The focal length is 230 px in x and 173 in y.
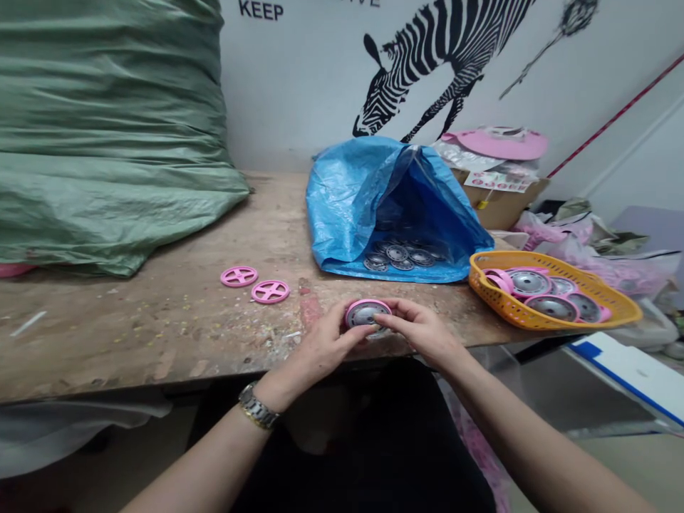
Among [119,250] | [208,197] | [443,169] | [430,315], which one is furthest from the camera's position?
[208,197]

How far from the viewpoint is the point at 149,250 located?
479 millimetres

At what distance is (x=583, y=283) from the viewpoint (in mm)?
451

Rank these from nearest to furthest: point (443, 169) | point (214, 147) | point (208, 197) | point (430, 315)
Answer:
1. point (430, 315)
2. point (443, 169)
3. point (208, 197)
4. point (214, 147)

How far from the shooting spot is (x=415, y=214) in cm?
66.6

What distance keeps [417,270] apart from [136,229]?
0.640 meters

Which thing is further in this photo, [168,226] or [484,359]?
[484,359]

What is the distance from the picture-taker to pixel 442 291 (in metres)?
0.474

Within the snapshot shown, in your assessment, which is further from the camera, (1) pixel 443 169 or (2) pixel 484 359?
(2) pixel 484 359

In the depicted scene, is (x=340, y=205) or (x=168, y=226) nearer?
(x=168, y=226)

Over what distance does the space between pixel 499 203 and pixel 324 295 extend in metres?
1.122

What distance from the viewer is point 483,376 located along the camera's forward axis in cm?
23.0

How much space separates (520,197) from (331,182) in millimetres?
963

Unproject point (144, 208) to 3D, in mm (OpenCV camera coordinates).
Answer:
(-451, -146, 527)

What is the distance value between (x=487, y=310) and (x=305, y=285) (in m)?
0.361

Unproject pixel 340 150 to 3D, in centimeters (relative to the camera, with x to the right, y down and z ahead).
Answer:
(-0.6, -47.0, 76.9)

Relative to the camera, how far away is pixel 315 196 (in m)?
0.685

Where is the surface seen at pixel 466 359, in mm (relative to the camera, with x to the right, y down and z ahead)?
(136, 148, 242)

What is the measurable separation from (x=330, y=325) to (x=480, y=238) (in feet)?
1.463

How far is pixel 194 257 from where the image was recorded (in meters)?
0.512

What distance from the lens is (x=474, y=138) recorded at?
997mm

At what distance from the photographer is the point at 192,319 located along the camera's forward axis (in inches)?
14.14

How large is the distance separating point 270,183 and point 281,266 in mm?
746
